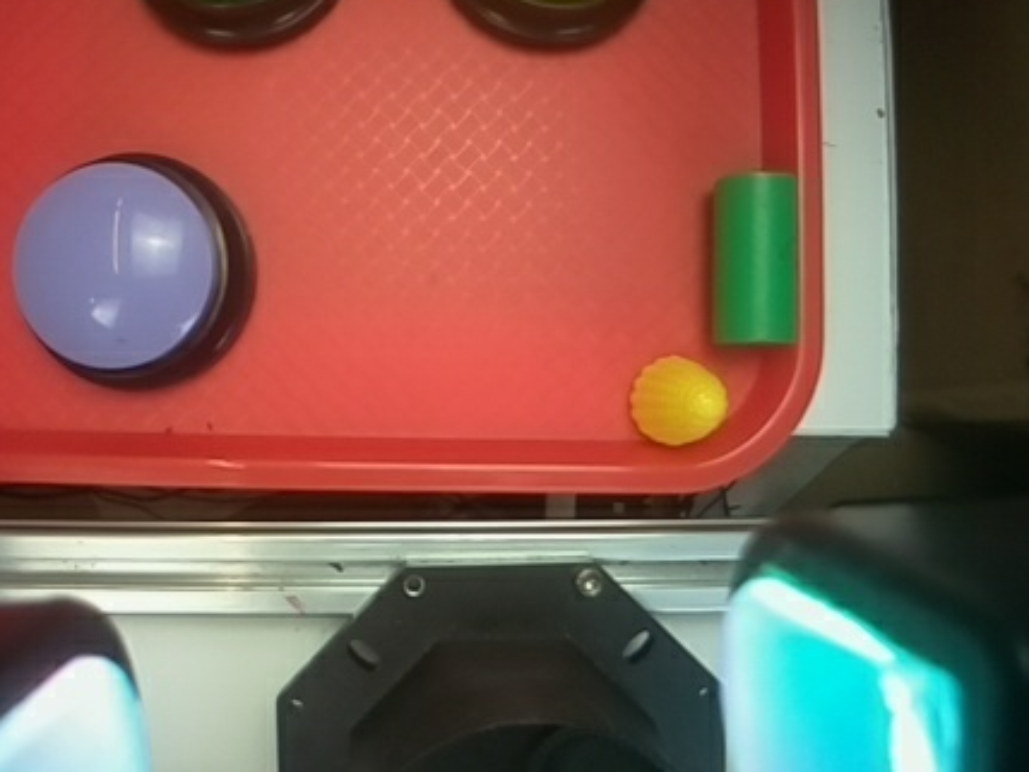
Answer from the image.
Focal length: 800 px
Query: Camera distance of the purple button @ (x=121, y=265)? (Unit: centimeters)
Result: 26.7 centimeters or so.
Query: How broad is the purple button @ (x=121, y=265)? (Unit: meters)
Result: Around 0.073 meters, I'd say.
